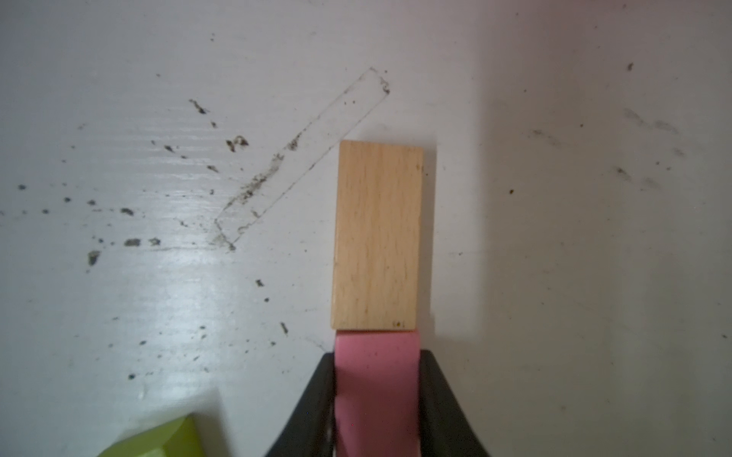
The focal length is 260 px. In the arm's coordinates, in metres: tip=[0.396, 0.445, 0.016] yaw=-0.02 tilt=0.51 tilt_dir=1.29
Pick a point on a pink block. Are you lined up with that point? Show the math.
Pink block: pixel (376, 399)
Spot straight below the gripper: (371, 371)
Error right in the image ≈ 0.000 m
Error up in the image ≈ -0.002 m
Image right, in the arm's axes = (cos(yaw), sin(yaw)) = (cos(-0.02), sin(-0.02)) = (1.000, -0.020)
Image up, in the arm's axes = (-sin(yaw), cos(yaw)) = (0.020, 1.000)
Move = error right × image right + error up × image up = 0.000 × (1.000, -0.020) + (-0.002) × (0.020, 1.000) = (0.000, -0.002) m
Goal = tip + move = (0.396, 0.445) + (0.000, -0.002) = (0.396, 0.443) m
Length of the move = √(0.000² + (-0.002)²) = 0.002 m
Lined up (within 0.02 m)? 0.002 < 0.02, so yes
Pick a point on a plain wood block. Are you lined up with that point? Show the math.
Plain wood block: pixel (378, 235)
Spot straight below the gripper: (371, 371)
Error right in the image ≈ 0.001 m
Error up in the image ≈ 0.047 m
Image right, in the arm's axes = (cos(yaw), sin(yaw)) = (cos(-0.02), sin(-0.02)) = (1.000, -0.020)
Image up, in the arm's axes = (-sin(yaw), cos(yaw)) = (0.020, 1.000)
Move = error right × image right + error up × image up = 0.001 × (1.000, -0.020) + 0.047 × (0.020, 1.000) = (0.002, 0.047) m
Goal = tip + move = (0.396, 0.445) + (0.002, 0.047) = (0.398, 0.492) m
Length of the move = √(0.002² + 0.047²) = 0.047 m
Lined up (within 0.02 m)? 0.047 ≥ 0.02, so no
